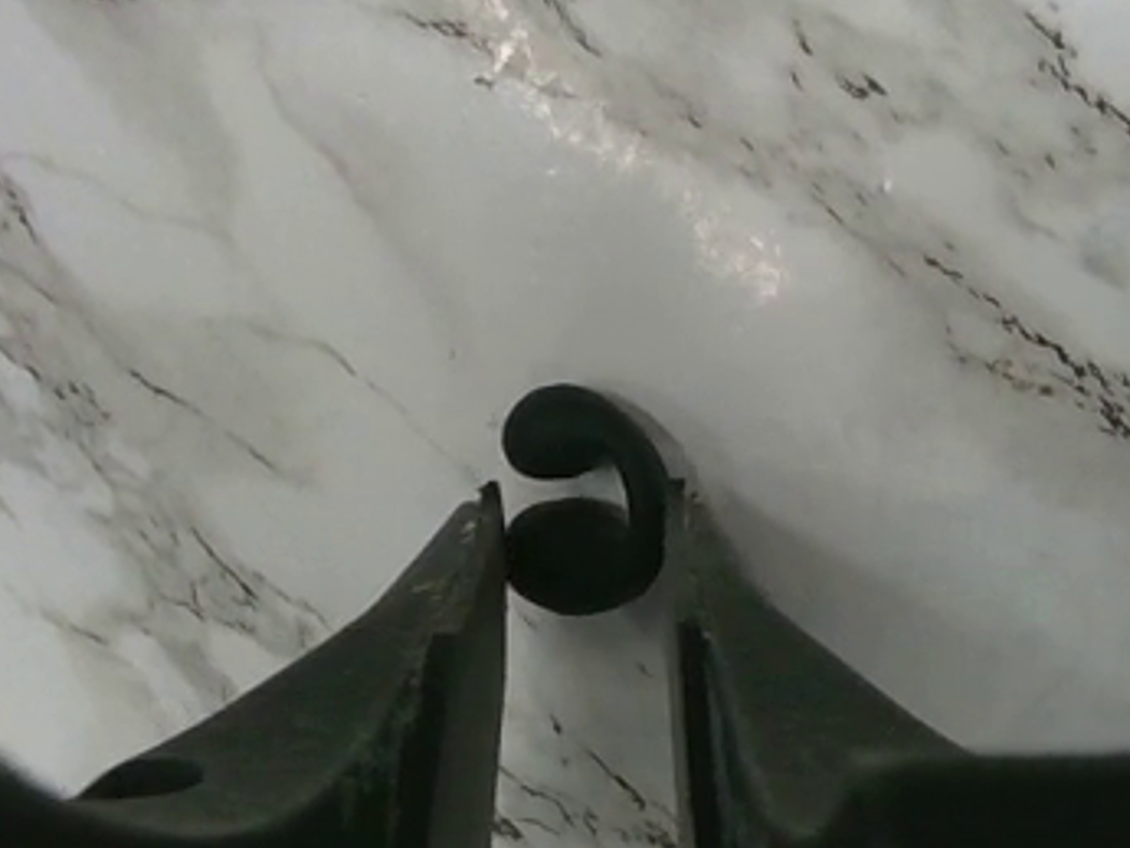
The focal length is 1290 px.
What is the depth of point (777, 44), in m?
0.142
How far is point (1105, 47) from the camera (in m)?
0.131
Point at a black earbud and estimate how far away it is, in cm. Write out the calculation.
Pixel: (561, 548)
Edges: (589, 390), (595, 612)
Apparent size = √((595 - 589)² + (612 - 390)²) = 222 px
True size ≈ 2.8 cm
Distance from the camera = focal length × true size / apparent size = 1290 × 2.8 / 222 = 16.3 cm
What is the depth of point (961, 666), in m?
0.150
